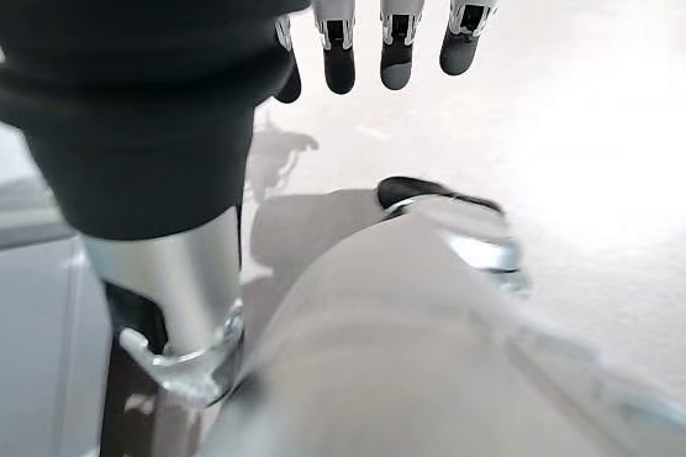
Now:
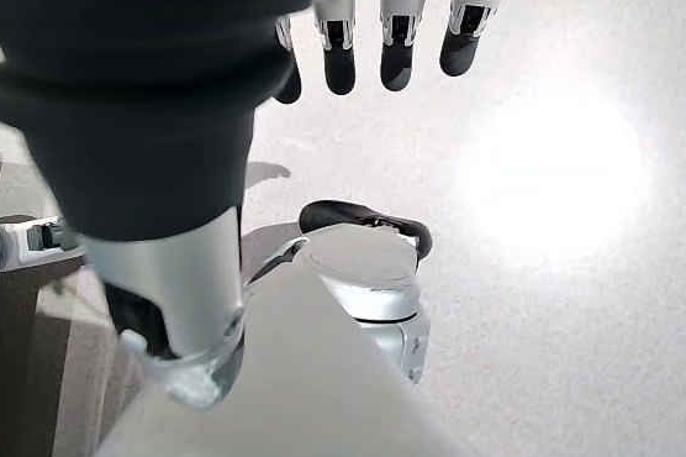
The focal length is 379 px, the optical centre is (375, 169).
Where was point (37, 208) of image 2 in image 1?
hidden
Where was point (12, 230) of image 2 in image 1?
hidden
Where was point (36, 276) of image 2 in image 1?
hidden
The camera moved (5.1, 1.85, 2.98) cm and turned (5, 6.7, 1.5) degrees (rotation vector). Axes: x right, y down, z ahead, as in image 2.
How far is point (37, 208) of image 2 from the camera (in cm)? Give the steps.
In image 1: hidden, so can't triangulate
Depth ≈ 60.8 cm
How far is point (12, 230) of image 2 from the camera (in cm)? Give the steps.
In image 1: hidden, so can't triangulate
Depth ≈ 52.4 cm
